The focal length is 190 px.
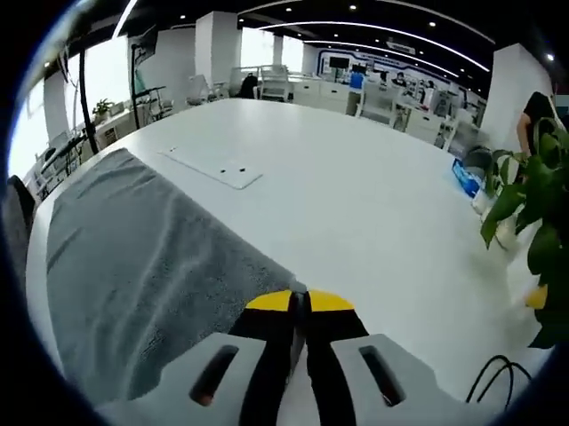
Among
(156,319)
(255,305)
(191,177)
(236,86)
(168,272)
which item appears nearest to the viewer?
(255,305)

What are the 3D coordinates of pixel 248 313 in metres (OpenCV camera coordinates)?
(-0.023, 0.053, 0.080)

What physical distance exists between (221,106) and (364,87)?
82.09 inches

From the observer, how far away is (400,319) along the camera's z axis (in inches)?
5.31

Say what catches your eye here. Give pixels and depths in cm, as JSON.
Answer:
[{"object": "grey towel", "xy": [142, 266], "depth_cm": 15.6}, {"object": "white table", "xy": [373, 213], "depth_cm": 24.5}]

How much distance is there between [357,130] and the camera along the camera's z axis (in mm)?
534

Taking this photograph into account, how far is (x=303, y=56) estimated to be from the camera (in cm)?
507.5

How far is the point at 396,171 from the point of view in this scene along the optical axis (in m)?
0.346

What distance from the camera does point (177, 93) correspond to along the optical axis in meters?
3.325

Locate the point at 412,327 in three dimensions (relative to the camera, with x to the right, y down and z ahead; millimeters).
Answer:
(115, 117, 126)

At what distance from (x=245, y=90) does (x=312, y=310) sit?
3040 mm

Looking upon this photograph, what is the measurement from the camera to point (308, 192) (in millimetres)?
271

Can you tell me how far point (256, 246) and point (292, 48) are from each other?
7.379m

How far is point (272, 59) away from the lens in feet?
15.674

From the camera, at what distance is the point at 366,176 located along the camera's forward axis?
0.319 meters

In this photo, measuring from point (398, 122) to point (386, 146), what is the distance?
218.2cm

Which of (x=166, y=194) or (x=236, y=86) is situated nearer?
(x=166, y=194)

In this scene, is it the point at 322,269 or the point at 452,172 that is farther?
the point at 452,172
